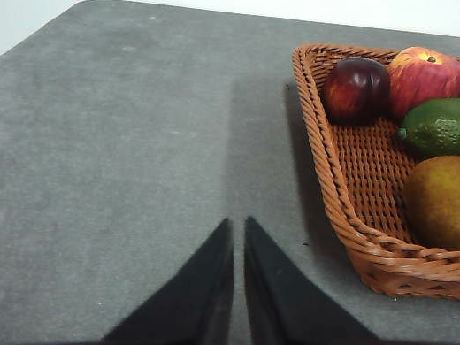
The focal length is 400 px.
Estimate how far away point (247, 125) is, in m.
0.390
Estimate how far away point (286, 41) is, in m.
0.608
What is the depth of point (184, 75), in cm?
47.0
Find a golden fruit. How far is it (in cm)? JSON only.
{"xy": [458, 202], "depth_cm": 24.3}
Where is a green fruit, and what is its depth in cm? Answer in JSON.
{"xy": [449, 128], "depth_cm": 32.2}
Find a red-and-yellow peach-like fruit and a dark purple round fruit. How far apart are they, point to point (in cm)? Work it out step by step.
Red-and-yellow peach-like fruit: at (426, 79), depth ≈ 35.9 cm
Dark purple round fruit: at (356, 89), depth ≈ 36.0 cm
Offset in the image plane ≈ 6.3 cm
Depth offset = 36.0 - 35.9 = 0.1 cm
Total distance = sqrt(offset in the image plane^2 + depth offset^2) = sqrt(6.3^2 + 0.1^2) = 6.3 cm
